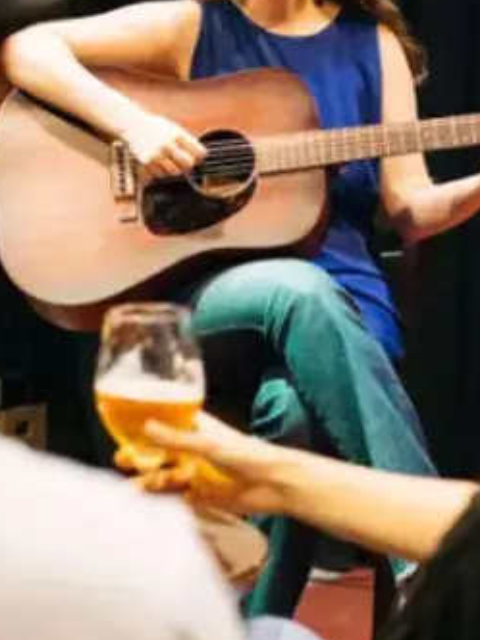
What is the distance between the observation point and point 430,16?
277 cm

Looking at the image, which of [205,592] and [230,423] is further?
[230,423]

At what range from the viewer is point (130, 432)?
132 centimetres

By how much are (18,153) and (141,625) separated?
181 cm

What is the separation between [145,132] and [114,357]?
0.97m

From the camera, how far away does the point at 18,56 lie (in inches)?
91.8

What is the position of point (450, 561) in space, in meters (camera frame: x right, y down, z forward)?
(0.14, 0.16, 1.08)

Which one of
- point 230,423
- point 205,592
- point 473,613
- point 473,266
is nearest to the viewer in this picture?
point 205,592

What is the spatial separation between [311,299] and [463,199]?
27cm

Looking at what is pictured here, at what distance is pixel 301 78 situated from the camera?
2.27 m

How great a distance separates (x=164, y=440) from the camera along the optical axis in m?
1.31

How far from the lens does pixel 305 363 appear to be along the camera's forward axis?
2.11 m

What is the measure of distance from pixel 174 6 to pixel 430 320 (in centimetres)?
71

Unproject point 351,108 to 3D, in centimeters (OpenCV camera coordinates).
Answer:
(16, -30, 228)

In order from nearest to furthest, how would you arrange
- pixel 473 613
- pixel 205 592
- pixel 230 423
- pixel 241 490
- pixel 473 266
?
pixel 205 592 → pixel 473 613 → pixel 241 490 → pixel 230 423 → pixel 473 266

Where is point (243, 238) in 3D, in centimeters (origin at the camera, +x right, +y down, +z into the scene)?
(1, -12, 225)

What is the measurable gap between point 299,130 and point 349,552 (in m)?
0.59

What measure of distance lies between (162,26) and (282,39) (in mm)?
178

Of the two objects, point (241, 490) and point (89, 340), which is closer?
point (241, 490)

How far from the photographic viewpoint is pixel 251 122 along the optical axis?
7.42 feet

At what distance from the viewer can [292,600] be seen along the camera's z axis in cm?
211

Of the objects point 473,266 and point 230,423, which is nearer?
point 230,423

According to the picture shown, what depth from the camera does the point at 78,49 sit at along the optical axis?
234 centimetres
